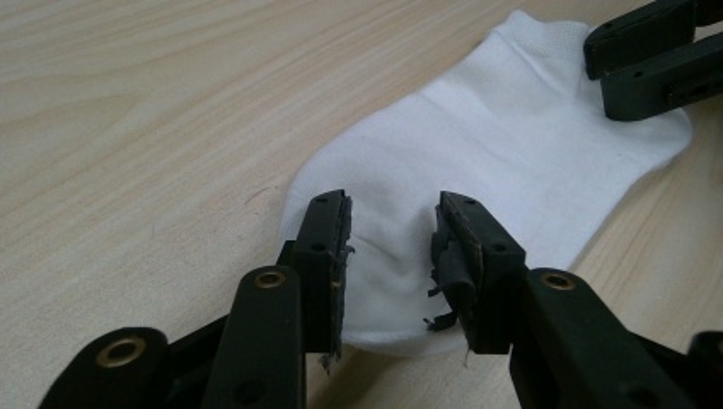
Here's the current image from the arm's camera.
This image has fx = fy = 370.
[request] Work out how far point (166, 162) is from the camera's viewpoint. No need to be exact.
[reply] About 12 centimetres from the camera.
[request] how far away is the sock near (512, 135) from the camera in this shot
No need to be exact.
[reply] 14 centimetres.
